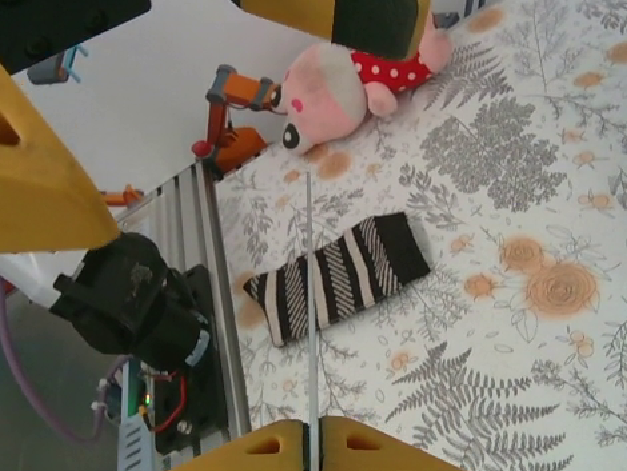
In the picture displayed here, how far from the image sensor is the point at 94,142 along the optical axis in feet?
2.244

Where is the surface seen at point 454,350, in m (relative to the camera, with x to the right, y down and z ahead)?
(0.100, 0.082, 0.371)

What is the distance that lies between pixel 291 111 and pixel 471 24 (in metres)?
0.233

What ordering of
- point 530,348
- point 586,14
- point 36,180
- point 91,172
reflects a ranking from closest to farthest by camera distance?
point 36,180 → point 530,348 → point 586,14 → point 91,172

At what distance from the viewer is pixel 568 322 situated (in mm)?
342

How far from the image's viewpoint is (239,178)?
2.161ft

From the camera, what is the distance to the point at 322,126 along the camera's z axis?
1.878ft

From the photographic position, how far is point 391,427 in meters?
0.358

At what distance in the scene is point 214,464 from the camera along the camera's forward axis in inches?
2.86

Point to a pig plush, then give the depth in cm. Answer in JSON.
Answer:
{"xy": [350, 84], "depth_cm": 55.7}

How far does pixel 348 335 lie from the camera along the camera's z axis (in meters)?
0.424

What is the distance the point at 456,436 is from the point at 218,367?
0.740 feet

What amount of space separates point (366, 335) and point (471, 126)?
0.757ft

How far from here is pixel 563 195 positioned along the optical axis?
0.405 m

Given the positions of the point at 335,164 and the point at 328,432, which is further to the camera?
the point at 335,164

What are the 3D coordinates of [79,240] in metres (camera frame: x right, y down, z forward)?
(-0.035, 0.001, 0.078)

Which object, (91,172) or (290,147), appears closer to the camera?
(290,147)

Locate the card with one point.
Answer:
(312, 323)

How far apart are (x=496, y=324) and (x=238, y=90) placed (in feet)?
1.537
